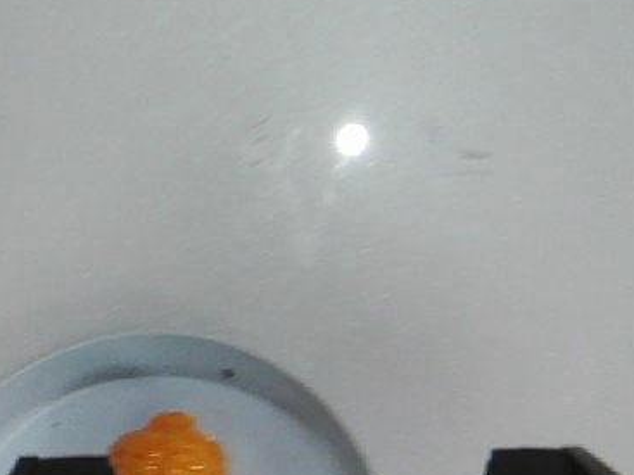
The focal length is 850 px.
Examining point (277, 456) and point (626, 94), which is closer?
point (277, 456)

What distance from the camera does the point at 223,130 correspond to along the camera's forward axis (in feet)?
1.190

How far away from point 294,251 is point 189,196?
0.165 feet

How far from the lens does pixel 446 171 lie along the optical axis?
0.354 m

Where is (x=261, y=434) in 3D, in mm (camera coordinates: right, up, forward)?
(-21, -73, 312)

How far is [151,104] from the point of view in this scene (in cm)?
36.8

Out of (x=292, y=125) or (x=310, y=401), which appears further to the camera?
(x=292, y=125)

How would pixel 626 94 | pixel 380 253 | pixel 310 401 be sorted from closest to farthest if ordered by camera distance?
pixel 310 401 < pixel 380 253 < pixel 626 94

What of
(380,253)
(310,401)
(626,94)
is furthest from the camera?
(626,94)

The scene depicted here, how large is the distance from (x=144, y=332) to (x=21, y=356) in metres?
0.051

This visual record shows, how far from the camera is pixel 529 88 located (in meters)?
0.368

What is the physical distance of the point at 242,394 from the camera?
0.316 m

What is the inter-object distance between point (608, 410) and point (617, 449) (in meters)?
0.015

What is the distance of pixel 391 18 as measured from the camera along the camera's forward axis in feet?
1.251

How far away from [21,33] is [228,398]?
192 millimetres

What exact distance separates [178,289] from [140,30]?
0.123 meters

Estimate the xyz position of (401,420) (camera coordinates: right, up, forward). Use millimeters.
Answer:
(32, -69, 317)

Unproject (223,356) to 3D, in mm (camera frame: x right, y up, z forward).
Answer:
(-35, -44, 312)

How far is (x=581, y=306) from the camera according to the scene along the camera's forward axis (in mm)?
333

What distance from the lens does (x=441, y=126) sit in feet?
1.187

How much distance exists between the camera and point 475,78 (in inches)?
14.56

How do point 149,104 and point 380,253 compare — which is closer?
point 380,253
